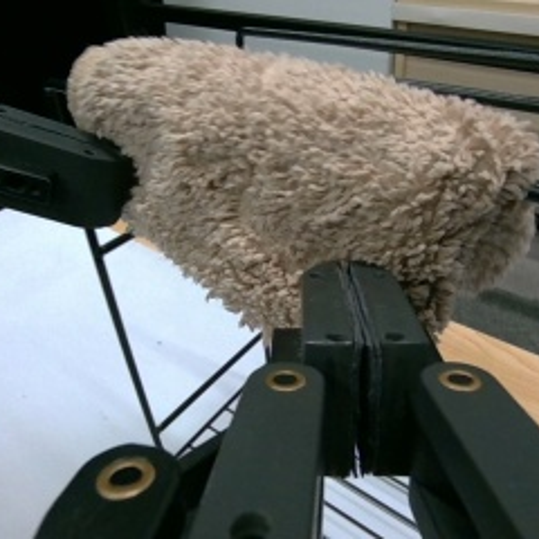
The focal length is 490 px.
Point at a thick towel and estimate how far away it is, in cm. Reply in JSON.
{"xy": [311, 162], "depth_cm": 12.4}
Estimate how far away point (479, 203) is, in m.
0.114
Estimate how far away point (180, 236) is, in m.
0.146
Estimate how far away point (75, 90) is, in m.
0.151
